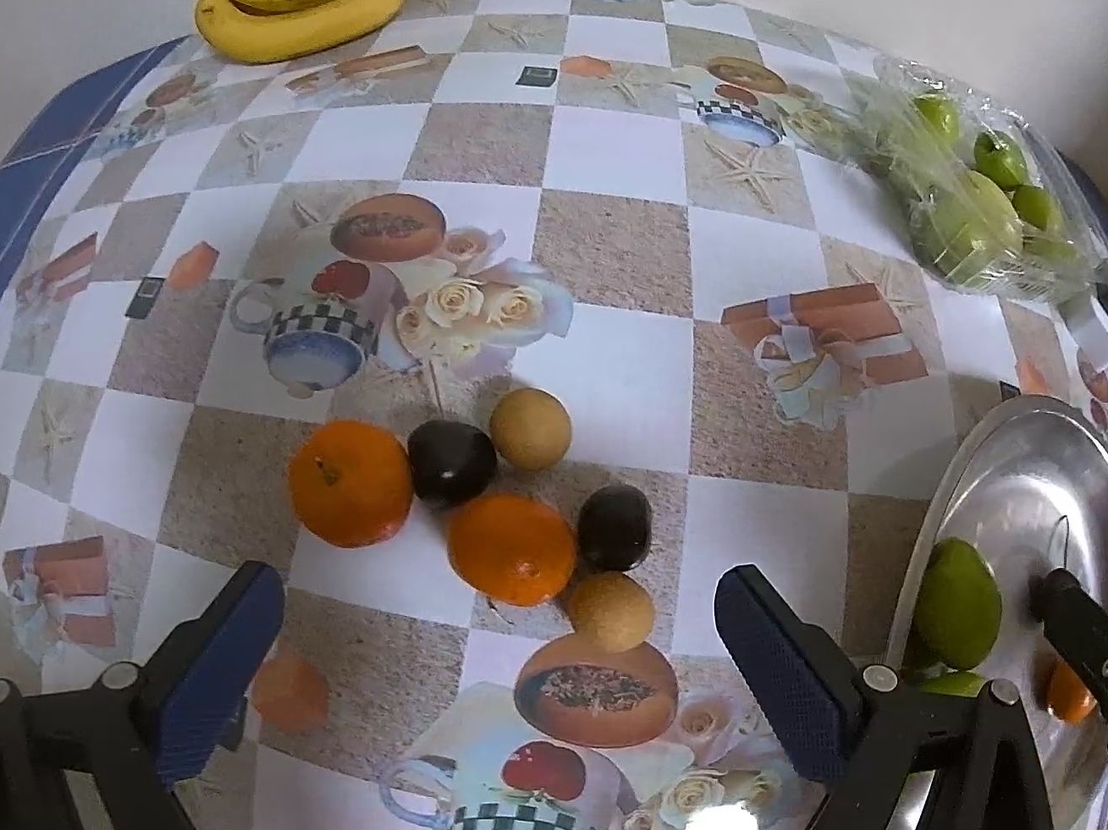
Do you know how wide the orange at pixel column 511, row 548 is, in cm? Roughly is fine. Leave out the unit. 4
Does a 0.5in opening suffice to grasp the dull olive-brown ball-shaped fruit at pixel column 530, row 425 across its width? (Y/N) N
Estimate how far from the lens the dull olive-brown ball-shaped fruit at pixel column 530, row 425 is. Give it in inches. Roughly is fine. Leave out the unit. 6
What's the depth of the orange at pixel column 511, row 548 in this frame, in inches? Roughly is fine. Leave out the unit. 5
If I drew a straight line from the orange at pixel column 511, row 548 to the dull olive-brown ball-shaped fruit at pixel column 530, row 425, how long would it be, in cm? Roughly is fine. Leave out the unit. 4
